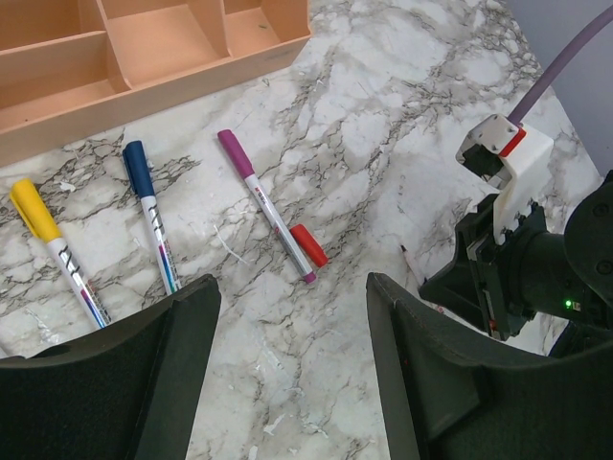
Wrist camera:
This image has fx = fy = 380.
which way from the purple cap at (226, 136) is the gripper in the image, left or right?
right
Is advancing the gripper 2.3 in too little to take its fingertips up to the red cap at (301, 234)?
yes
The purple cap at (226, 136) needs to end up where the red cap at (301, 234) is; how far left/right, up/down and forward/back should it go by the camera's axes? Report lengths in inches.
right by 2.3, down by 3.1 and forward by 0.5
